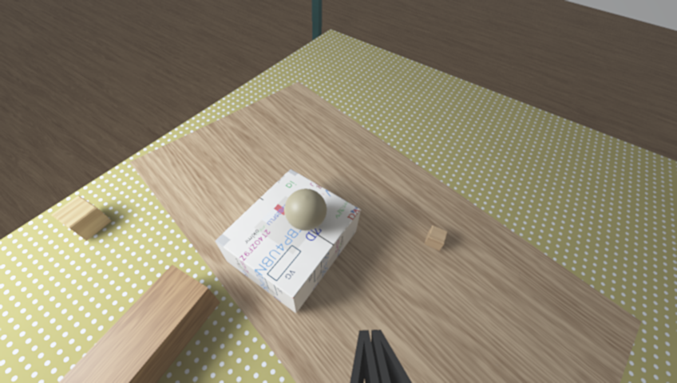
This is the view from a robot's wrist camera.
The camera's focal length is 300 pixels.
Operator: How far apart, point to point, are the box at [285, 246] and the block at [148, 333]? Measure in centimetres.
Robot: 13.3
Operator: Which of these two is further from the camera: the cube at [81, 218], the block at [148, 333]?
Robot: cube
Operator: Judging by depth only, is the ball at [305, 209] nearer to the viewer than the spot at pixel [136, 69]?
Robot: Yes.
Operator: Work out how far the spot at pixel [367, 93] is from the camera's viewpoint. Measure in centimetres.
Robot: 54.8
Operator: Which is nearer in depth, the spot at pixel [112, 120] or the box at [285, 246]?
Robot: box at [285, 246]
